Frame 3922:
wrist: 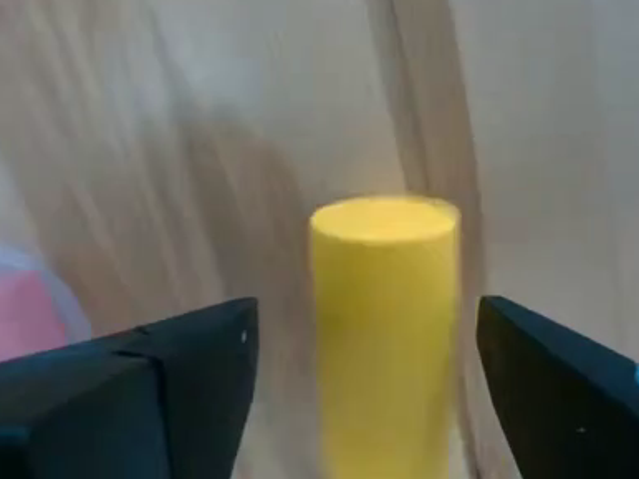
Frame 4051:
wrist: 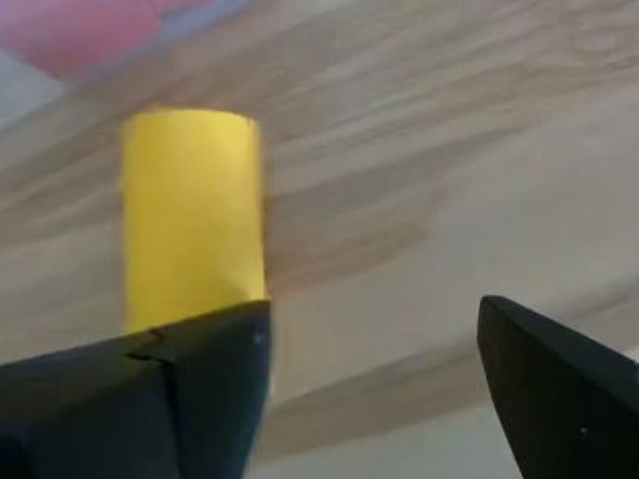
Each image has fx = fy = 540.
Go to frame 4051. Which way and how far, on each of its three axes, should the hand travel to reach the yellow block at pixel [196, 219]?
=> Left by 3.6 cm, up by 1.9 cm and forward by 0.8 cm
